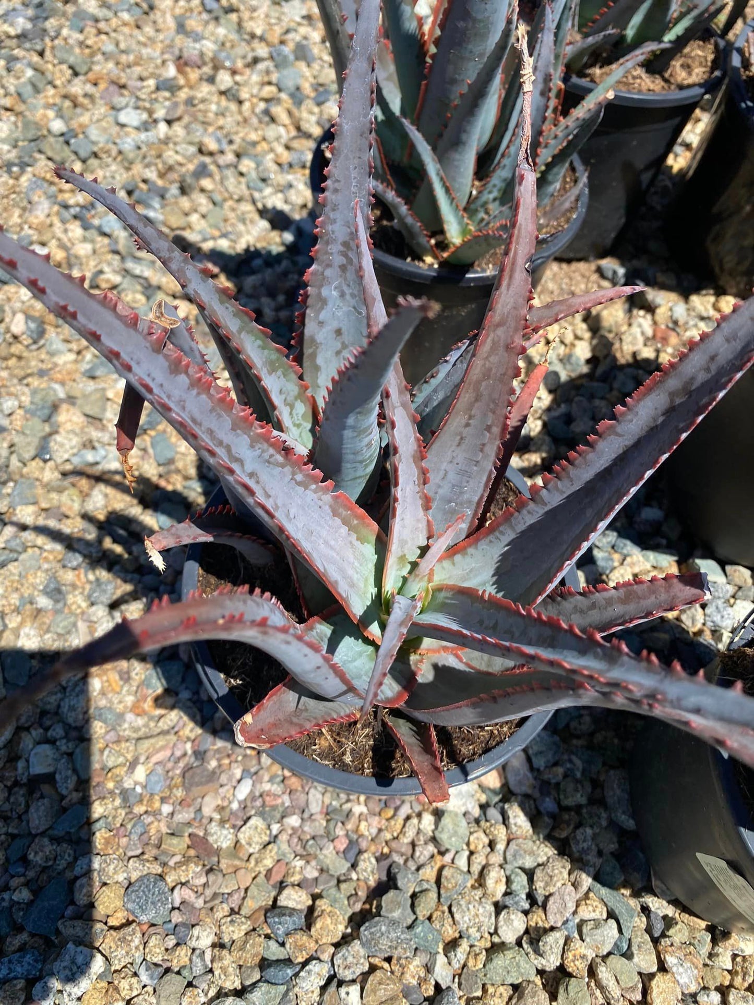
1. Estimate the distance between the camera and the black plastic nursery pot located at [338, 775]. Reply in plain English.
The black plastic nursery pot located at [338, 775] sits about 74 cm away.
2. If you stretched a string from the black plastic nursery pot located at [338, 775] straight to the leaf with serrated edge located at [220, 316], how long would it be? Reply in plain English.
roughly 34 cm
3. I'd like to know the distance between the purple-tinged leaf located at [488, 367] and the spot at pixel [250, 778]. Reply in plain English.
About 44 cm.
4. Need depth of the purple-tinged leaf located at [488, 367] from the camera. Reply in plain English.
It's 64 cm away.
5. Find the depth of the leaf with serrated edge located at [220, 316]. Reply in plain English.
About 65 cm from the camera.
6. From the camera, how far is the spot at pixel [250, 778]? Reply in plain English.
The camera is 88 cm from the spot at pixel [250, 778].
